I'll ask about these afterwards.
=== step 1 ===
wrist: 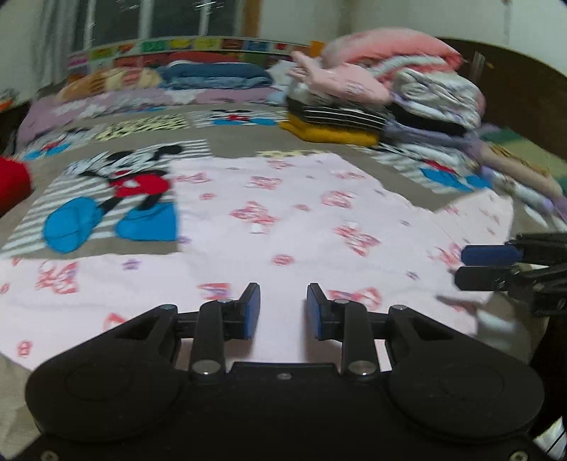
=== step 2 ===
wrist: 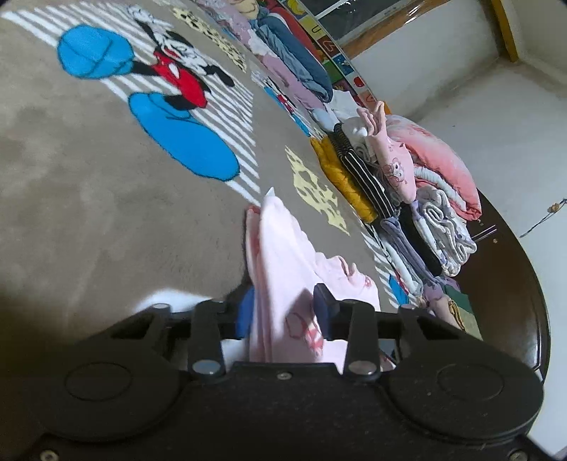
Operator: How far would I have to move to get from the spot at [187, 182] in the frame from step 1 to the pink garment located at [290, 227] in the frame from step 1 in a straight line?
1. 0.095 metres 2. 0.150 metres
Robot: 2
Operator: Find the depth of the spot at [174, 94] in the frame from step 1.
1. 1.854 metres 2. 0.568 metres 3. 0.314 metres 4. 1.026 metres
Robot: 4
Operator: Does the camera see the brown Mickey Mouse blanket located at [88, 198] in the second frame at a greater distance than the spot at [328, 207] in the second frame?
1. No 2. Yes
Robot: 1
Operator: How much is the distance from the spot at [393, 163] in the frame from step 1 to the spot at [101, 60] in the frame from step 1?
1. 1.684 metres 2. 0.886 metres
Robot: 1
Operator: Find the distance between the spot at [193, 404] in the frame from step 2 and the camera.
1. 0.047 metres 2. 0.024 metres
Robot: 1
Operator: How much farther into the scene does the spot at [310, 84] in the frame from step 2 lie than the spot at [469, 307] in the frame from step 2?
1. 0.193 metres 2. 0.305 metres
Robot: 2
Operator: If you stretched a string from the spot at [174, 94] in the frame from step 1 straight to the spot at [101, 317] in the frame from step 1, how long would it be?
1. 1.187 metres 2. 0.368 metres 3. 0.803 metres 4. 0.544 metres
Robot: 1
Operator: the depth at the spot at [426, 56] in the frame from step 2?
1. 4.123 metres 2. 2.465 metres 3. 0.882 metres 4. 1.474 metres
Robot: 4
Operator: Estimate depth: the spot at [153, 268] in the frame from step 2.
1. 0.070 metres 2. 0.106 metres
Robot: 2
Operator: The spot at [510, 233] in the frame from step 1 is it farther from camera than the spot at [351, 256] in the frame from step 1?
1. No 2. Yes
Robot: 2
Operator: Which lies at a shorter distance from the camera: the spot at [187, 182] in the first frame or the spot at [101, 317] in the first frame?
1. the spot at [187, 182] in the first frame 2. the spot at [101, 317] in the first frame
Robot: 2
